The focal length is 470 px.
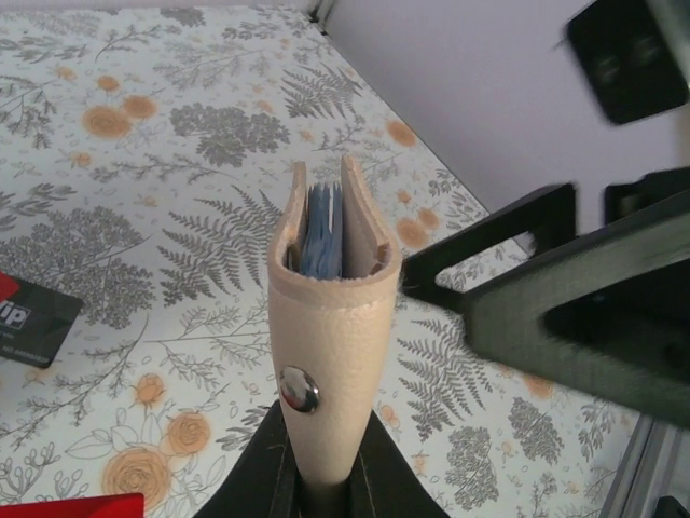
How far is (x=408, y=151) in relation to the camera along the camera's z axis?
60.9 cm

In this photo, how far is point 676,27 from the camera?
13.6 centimetres

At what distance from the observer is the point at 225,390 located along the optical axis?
33.0 centimetres

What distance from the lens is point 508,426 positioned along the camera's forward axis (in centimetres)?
43.5

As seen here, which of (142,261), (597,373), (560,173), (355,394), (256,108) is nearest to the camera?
(355,394)

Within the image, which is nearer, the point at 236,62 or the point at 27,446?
the point at 27,446

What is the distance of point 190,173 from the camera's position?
42.3cm

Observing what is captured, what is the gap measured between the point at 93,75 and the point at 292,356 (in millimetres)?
483

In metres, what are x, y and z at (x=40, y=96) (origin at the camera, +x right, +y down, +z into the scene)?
(-0.270, -0.144, 0.392)

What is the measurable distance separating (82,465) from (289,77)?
1.577 ft

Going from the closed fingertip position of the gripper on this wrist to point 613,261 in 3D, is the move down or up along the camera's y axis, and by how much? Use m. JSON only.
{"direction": "up", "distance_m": 0.034}

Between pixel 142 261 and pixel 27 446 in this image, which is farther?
pixel 142 261

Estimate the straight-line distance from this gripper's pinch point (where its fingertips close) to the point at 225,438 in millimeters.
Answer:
247

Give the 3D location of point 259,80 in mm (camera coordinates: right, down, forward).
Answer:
(-103, -213, 550)

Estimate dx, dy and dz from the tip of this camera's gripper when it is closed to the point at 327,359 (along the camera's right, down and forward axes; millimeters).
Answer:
(2, -21, -36)

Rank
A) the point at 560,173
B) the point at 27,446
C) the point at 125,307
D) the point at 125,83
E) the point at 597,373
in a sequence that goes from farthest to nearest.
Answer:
1. the point at 560,173
2. the point at 125,83
3. the point at 125,307
4. the point at 27,446
5. the point at 597,373

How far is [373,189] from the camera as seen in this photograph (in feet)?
1.755

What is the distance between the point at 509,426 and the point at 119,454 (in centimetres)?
33.1

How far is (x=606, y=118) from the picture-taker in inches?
6.74

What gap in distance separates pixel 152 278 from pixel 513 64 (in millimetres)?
516

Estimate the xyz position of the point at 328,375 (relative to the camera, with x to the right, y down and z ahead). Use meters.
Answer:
(-0.002, 0.015, 0.060)

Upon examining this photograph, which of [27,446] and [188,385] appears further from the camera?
[188,385]

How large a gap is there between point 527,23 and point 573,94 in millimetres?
103

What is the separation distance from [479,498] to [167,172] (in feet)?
1.250

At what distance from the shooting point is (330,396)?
62mm

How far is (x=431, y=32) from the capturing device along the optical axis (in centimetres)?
65.5

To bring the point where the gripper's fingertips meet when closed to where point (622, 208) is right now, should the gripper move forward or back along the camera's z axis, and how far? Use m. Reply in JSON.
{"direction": "forward", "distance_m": 0.084}
